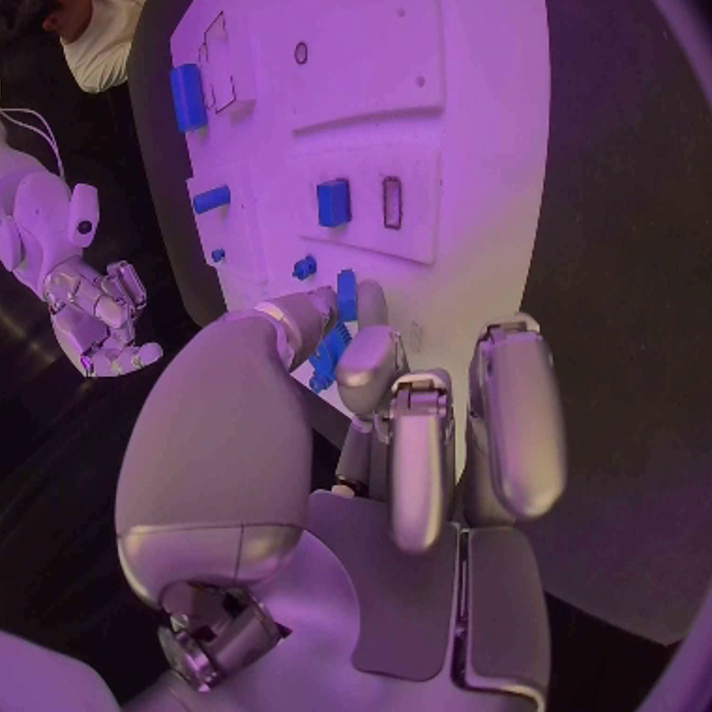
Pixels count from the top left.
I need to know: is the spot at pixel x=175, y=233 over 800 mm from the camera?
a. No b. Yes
a
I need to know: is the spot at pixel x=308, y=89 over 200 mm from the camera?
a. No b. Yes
a
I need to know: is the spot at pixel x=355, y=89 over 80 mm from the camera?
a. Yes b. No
a
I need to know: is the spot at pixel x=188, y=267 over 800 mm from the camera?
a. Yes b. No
b
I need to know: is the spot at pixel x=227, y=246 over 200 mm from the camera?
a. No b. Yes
b
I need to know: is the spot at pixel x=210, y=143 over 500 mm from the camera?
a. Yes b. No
b
